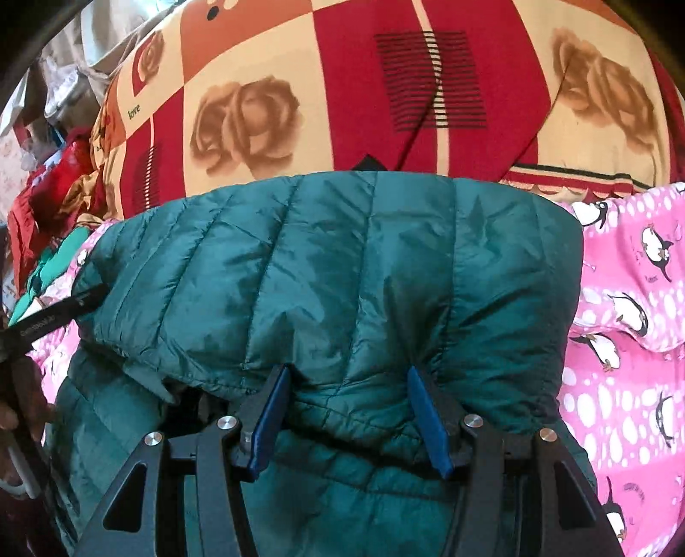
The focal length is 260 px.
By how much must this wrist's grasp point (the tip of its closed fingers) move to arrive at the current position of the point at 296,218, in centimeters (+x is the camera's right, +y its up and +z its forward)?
(-2.7, 8.2, 0.6)

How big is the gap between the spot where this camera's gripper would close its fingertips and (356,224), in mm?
77

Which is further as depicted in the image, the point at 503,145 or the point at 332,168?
the point at 332,168

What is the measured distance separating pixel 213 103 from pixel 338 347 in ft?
1.321

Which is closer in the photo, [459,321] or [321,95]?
[459,321]

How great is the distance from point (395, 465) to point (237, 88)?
0.432 m

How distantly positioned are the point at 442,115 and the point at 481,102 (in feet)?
0.163

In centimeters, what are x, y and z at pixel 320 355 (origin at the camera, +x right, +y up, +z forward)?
(-1.0, -2.1, 10.8)

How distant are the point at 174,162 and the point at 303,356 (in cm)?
44.5

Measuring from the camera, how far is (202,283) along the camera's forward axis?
12.1 cm

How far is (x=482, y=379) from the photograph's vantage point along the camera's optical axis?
98 millimetres

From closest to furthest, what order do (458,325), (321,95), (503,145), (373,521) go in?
1. (373,521)
2. (458,325)
3. (503,145)
4. (321,95)

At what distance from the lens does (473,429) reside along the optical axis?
2.69 inches

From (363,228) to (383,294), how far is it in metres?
0.039

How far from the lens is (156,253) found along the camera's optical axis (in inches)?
5.46

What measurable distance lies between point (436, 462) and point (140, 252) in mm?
210

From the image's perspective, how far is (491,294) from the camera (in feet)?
0.349

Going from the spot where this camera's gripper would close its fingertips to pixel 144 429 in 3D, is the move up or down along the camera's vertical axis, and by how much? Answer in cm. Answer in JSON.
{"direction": "down", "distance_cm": 4.2}

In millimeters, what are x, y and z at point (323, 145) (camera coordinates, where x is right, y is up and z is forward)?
(-25, 179, 261)

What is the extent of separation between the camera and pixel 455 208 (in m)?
0.131

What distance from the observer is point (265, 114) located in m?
0.262

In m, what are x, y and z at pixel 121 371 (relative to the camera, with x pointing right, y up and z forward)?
(-0.174, -0.052, 0.146)

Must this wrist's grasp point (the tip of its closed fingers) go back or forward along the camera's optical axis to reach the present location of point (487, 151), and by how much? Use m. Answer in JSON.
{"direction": "forward", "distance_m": 0.080}

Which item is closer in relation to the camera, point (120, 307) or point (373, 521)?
point (373, 521)

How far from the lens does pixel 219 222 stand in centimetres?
14.0

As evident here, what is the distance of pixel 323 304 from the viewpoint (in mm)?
113

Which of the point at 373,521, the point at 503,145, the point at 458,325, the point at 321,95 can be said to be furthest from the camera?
the point at 321,95
